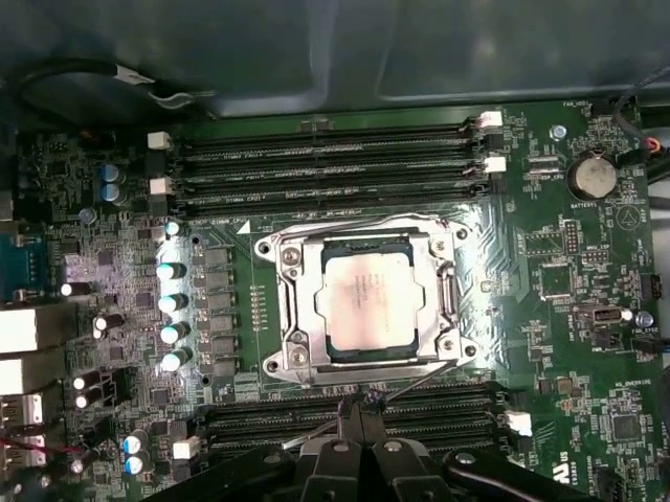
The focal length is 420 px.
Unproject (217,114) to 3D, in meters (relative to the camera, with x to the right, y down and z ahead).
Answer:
(-0.056, -0.068, 0.198)

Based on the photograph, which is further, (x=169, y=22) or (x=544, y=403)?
(x=544, y=403)

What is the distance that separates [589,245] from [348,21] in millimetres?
159

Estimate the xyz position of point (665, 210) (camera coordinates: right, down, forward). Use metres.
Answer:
(0.179, -0.025, 0.221)

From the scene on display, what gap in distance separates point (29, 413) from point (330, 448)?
14.7cm

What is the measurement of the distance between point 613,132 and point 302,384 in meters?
0.20

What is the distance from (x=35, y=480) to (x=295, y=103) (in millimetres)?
207

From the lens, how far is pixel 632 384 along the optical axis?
20.3 cm

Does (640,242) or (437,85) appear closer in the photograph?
(437,85)

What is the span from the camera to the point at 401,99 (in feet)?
0.64

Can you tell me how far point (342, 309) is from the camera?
0.629ft

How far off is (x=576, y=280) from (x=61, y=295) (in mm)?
249

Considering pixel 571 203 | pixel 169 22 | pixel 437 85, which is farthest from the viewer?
pixel 571 203

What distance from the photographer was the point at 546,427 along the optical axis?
201 millimetres

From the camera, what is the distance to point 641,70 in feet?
0.60

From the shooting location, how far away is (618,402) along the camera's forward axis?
203mm

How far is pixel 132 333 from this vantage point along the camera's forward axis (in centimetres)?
19.6

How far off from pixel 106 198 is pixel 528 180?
7.90 inches

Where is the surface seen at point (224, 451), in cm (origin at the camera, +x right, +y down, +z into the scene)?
(-5.1, 9.0, 19.1)

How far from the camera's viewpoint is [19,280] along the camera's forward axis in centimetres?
18.5

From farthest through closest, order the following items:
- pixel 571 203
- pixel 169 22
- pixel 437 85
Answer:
pixel 571 203 > pixel 437 85 > pixel 169 22

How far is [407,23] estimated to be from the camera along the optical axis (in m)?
0.13
